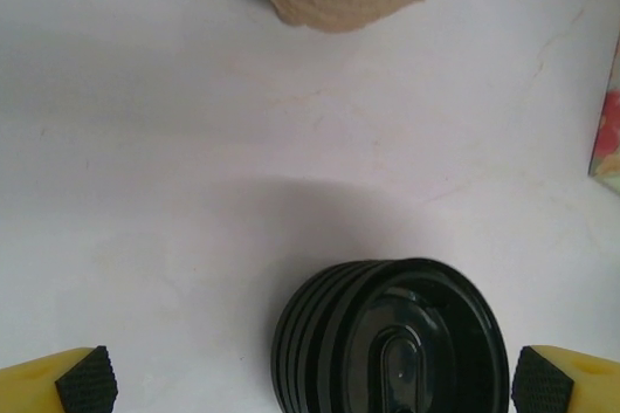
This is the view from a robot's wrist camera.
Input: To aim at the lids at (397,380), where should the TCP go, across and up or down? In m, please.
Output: It needs 0.038 meters right and 0.084 meters down.
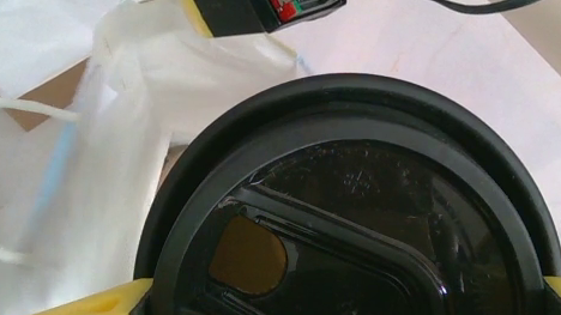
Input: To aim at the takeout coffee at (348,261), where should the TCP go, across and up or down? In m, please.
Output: It needs 0.000 meters left and 0.011 meters up.
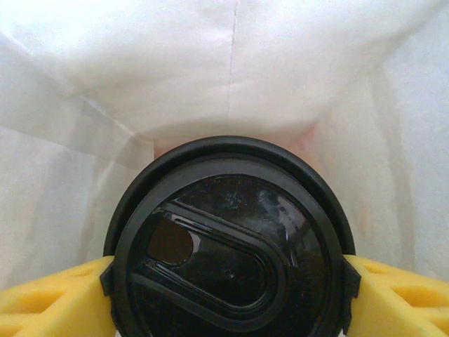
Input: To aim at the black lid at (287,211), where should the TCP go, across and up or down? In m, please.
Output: It needs 0.018 meters right and 0.022 meters up.
